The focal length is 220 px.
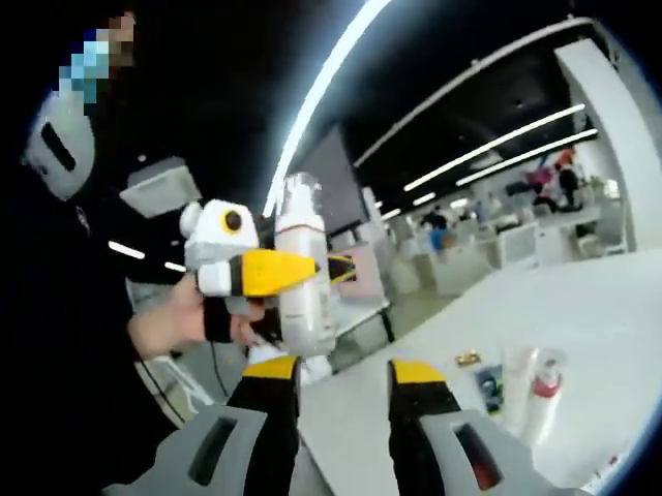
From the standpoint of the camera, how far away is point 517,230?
1354mm

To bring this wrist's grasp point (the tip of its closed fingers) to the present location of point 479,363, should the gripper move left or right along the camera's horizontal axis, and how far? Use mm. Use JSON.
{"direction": "right", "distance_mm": 316}

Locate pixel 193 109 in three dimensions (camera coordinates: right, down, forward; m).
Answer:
(-1.531, -1.522, 1.430)

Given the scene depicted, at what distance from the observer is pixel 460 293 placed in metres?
2.81

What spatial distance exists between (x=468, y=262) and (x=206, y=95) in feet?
11.83

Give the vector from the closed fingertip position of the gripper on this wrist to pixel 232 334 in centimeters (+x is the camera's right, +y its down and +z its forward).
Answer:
(-13.1, 2.5, 7.5)

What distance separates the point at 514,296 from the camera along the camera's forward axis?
657mm

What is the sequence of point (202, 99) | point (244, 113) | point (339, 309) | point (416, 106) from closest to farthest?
point (339, 309)
point (202, 99)
point (244, 113)
point (416, 106)

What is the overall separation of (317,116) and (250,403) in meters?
3.02

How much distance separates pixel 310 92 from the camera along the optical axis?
1.55m

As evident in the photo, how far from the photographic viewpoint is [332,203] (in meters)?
0.78

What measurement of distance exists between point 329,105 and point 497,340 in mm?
2851

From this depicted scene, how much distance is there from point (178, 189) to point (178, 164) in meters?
0.41

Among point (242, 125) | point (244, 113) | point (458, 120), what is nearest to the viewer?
point (244, 113)

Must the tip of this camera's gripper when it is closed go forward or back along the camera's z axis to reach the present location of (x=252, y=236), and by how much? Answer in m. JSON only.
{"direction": "forward", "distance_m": 0.090}

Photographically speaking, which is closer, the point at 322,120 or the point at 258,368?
the point at 258,368

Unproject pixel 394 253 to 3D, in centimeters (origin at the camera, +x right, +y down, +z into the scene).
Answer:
(97.5, -9.9, 423.5)

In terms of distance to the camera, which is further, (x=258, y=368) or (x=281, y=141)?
(x=281, y=141)

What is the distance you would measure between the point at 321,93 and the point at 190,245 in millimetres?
2055

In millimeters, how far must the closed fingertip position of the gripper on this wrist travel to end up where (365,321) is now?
639

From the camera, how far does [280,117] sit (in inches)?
84.82

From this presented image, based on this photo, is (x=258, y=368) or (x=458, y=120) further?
(x=458, y=120)

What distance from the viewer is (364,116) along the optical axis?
8.604ft

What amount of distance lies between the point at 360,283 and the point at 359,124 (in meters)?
2.83

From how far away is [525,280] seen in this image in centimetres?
72.3

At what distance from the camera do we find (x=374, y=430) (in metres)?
0.34

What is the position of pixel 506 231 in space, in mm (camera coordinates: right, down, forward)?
(1264, -210, 1374)
